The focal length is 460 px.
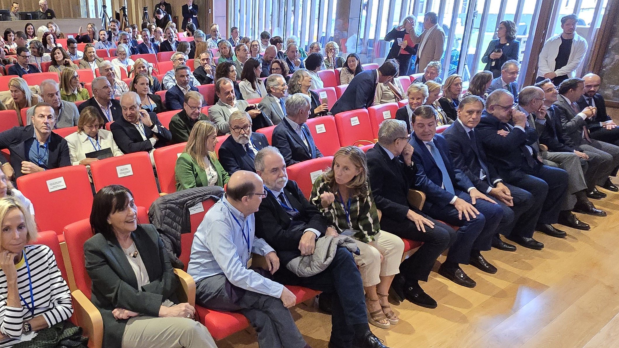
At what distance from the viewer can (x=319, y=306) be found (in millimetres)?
3183

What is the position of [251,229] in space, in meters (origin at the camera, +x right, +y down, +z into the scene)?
(-0.34, 0.32, 2.60)

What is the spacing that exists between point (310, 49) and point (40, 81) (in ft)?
13.2

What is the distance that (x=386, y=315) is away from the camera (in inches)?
124

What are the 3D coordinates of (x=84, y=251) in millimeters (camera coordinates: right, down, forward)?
(-1085, 375, 2040)

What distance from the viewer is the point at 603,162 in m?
5.34

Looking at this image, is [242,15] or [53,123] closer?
[53,123]

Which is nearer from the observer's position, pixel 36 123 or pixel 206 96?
pixel 36 123

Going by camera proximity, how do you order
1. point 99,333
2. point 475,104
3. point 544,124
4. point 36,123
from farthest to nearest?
point 544,124
point 475,104
point 36,123
point 99,333

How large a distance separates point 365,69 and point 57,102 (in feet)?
15.7

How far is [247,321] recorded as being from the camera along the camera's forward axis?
2.36 metres

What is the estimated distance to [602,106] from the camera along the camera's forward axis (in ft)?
20.3

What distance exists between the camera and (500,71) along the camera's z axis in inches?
292

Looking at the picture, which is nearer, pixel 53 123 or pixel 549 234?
pixel 53 123

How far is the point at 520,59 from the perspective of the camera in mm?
8159

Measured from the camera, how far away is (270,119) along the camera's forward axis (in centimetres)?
479

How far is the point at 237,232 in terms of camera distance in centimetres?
244

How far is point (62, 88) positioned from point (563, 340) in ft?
16.5

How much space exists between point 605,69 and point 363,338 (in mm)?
5956

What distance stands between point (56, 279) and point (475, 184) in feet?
10.9

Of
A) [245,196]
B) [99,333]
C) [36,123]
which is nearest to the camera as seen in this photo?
[99,333]

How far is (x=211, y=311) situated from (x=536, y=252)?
3045 millimetres

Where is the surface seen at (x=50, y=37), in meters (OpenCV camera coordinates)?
(-4.78, -2.55, 7.89)
